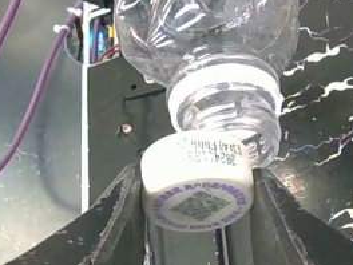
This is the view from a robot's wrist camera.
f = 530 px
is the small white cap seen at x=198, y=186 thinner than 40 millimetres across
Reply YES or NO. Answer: YES
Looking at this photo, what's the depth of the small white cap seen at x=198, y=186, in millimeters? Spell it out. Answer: One hundred twenty-five millimetres
